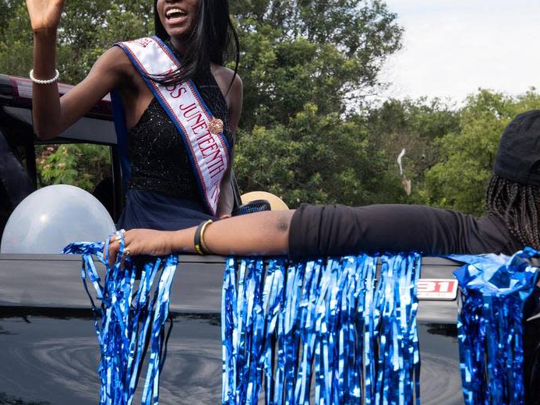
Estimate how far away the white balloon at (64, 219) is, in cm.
247.5
